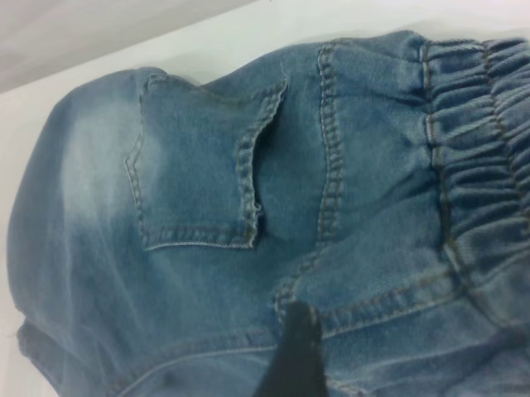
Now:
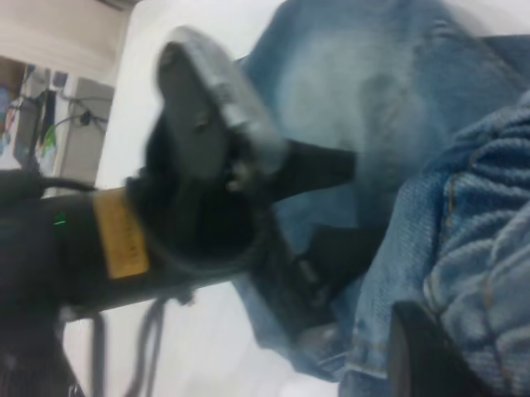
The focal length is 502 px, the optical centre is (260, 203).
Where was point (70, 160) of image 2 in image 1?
out of view
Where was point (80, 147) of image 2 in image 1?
out of view
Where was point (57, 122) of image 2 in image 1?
out of view
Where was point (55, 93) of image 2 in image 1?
out of view
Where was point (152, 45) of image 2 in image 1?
out of view
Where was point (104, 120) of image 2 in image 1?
out of view
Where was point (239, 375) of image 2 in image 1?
out of view
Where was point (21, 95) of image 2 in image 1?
out of view
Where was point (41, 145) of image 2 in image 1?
out of view
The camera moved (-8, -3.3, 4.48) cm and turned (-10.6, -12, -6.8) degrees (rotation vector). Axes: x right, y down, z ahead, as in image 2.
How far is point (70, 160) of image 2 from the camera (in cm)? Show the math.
In image 1: out of view, so can't triangulate
Depth by eye ≈ 164.6 cm
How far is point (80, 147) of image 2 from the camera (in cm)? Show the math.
In image 1: out of view, so can't triangulate
Depth by eye ≈ 164.4 cm
